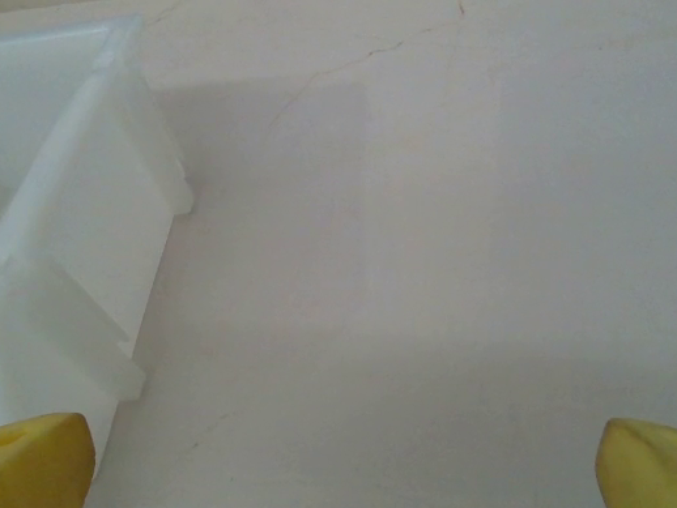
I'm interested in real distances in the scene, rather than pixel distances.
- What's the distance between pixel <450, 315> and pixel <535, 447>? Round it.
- Approx. 5 cm.
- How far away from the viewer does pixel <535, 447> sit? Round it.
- Approx. 15 cm.
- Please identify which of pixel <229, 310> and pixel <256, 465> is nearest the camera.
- Pixel <256, 465>.
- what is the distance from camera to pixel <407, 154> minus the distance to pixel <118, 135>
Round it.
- Approx. 6 cm.
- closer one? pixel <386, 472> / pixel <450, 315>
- Pixel <386, 472>.
